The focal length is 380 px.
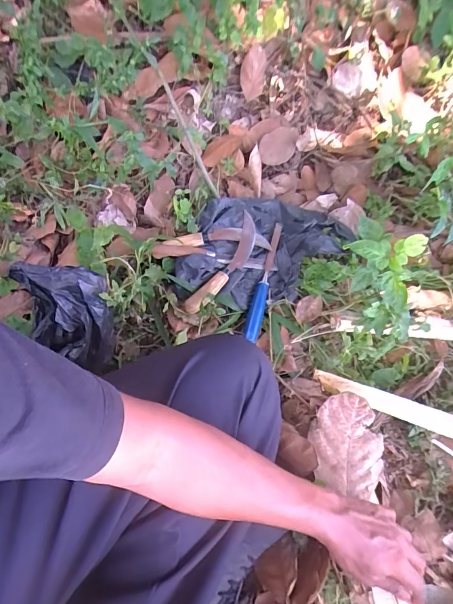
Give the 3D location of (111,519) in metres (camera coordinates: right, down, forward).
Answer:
(-0.114, 0.216, 0.373)

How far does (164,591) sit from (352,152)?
798mm

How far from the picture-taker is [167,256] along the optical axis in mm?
657

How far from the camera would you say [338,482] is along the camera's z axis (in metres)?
0.499

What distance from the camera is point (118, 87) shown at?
2.065 feet

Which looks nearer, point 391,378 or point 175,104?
point 391,378

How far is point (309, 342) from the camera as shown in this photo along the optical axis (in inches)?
24.86

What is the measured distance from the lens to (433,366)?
609 millimetres

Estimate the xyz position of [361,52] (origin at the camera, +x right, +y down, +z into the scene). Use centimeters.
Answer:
(28.3, -52.1, 80.6)

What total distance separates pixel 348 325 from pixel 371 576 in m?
0.343

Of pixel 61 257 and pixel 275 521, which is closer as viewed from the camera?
pixel 275 521

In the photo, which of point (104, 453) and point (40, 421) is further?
point (104, 453)

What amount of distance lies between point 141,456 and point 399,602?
1.282 feet

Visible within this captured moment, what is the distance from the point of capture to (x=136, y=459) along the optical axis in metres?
0.290

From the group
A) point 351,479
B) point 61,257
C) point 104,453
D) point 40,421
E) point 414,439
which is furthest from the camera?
point 61,257

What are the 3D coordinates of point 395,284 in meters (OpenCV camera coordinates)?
(0.203, -0.021, 0.459)

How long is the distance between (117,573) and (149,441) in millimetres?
195

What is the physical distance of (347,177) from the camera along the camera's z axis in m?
0.741

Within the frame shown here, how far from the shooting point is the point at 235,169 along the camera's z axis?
28.66 inches

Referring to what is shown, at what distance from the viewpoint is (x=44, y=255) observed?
0.622 m

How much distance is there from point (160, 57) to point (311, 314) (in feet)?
1.993

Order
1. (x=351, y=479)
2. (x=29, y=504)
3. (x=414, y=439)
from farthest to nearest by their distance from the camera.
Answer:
(x=414, y=439)
(x=351, y=479)
(x=29, y=504)

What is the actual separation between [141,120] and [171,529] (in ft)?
2.239
